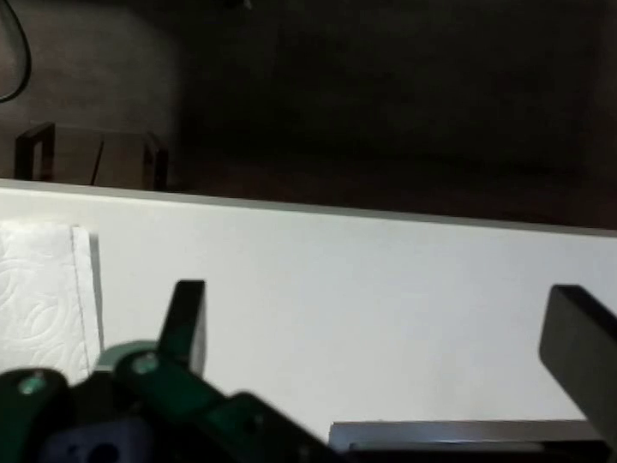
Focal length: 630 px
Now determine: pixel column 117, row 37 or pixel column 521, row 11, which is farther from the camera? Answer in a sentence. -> Pixel column 521, row 11 lies farther out.
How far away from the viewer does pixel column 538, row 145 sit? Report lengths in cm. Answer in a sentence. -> I'd estimate 145 centimeters.
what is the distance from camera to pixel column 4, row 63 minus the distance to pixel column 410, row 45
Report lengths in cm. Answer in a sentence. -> That's about -20 centimeters.
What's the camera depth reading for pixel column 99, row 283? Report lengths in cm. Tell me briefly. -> Depth: 39 centimeters.
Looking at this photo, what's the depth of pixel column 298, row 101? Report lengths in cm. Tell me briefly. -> Roughly 128 centimeters.
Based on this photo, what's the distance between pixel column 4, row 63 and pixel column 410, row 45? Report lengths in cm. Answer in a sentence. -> That's roughly 79 centimeters.
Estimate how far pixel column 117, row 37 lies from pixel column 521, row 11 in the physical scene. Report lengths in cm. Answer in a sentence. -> I get 83 centimeters.
